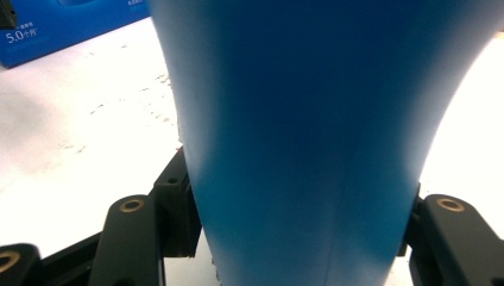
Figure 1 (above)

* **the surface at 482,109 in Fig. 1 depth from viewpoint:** 0.201 m
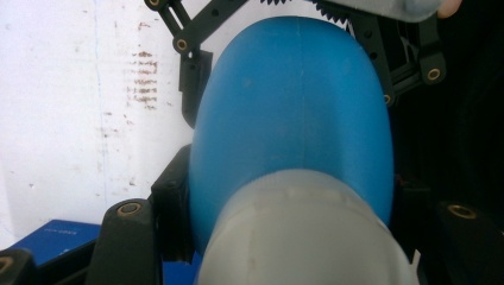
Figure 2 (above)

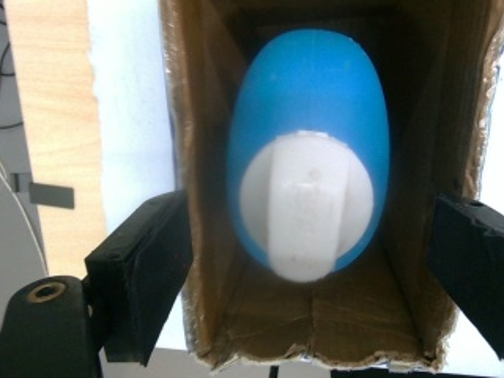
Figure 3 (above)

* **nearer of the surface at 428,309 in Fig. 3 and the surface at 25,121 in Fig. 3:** The surface at 428,309 in Fig. 3
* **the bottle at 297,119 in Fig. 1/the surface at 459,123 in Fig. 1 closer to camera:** The bottle at 297,119 in Fig. 1
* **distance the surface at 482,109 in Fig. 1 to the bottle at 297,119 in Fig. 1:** 0.235 m
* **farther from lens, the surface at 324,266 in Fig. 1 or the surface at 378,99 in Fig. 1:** The surface at 324,266 in Fig. 1
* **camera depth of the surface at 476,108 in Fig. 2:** 0.304 m
